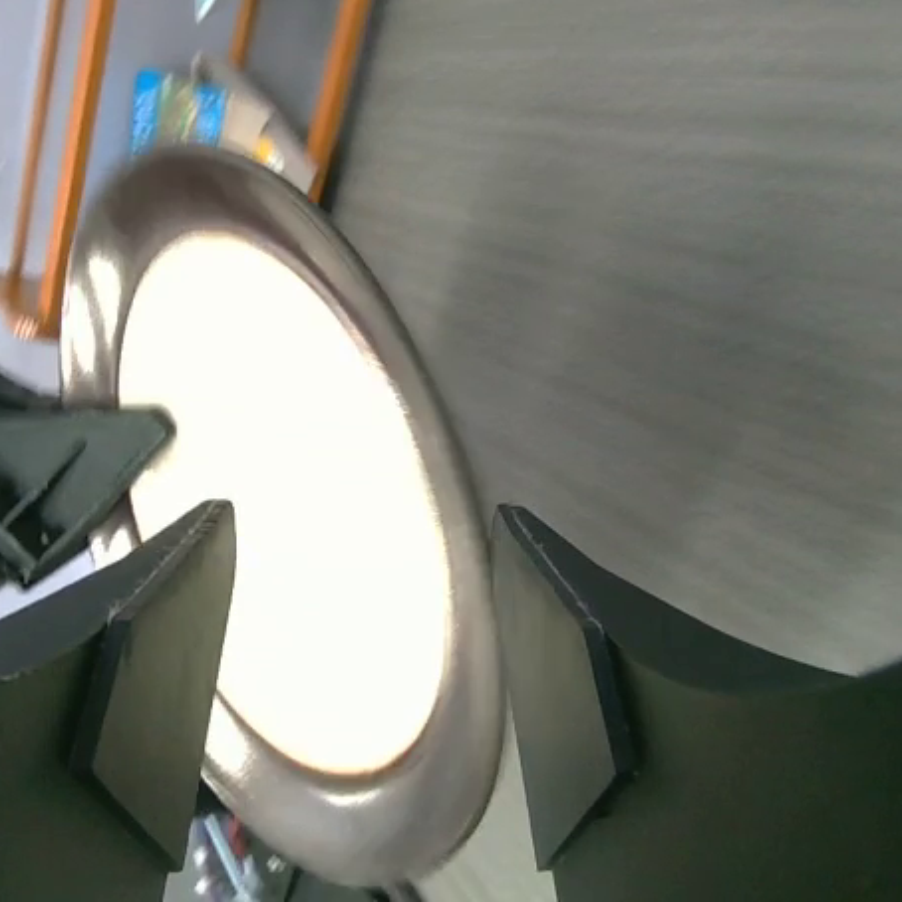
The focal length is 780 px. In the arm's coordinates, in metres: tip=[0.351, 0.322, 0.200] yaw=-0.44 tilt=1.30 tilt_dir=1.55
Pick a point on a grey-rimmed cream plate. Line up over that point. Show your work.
Grey-rimmed cream plate: pixel (364, 813)
Where the gripper would land: (815, 546)
Error right in the image ≈ -0.058 m
Error up in the image ≈ -0.072 m
Image right, in the arm's axes = (cos(yaw), sin(yaw)) = (cos(-0.44), sin(-0.44)) = (0.905, -0.426)
Image up, in the arm's axes = (-sin(yaw), cos(yaw)) = (0.426, 0.905)
Move = error right · image right + error up · image up = -0.058 · (0.905, -0.426) + (-0.072) · (0.426, 0.905) = (-0.083, -0.040) m
Goal = tip + move = (0.351, 0.322) + (-0.083, -0.040) = (0.268, 0.282) m
Distance to move = √((-0.083)² + (-0.040)²) = 0.092 m
Lined up already (within 0.02 m)? 0.092 ≥ 0.02, so no
